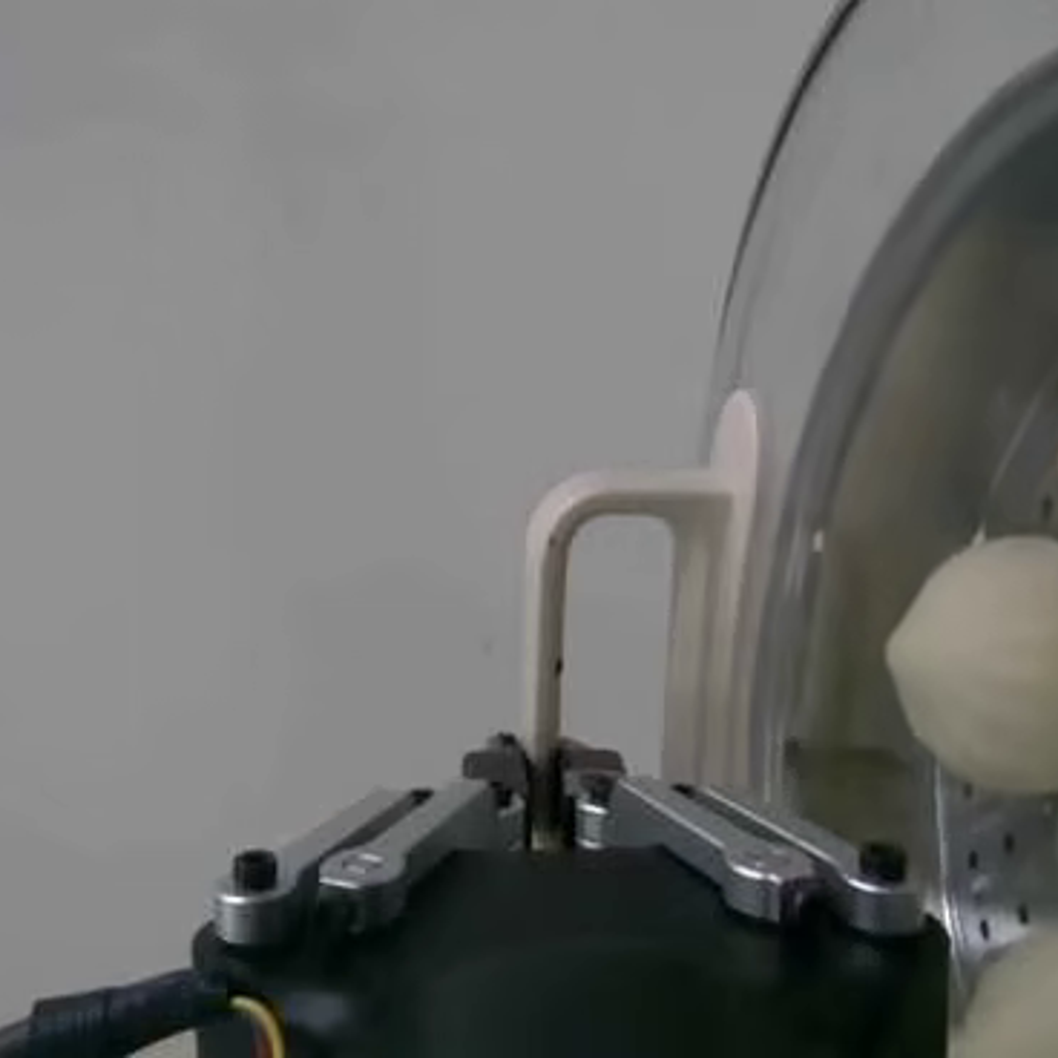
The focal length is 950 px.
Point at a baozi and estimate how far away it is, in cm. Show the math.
Location: (1004, 662)
Endpoints: (1006, 539), (1006, 792)
Size in the image = 792 − 539 = 253 px
Physical size ≈ 7.4 cm
Distance from the camera = focal length × physical size / size in the image = 950 × 7.4 / 253 = 27.8 cm
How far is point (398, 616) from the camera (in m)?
0.540
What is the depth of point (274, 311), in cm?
50.1
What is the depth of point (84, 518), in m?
0.517
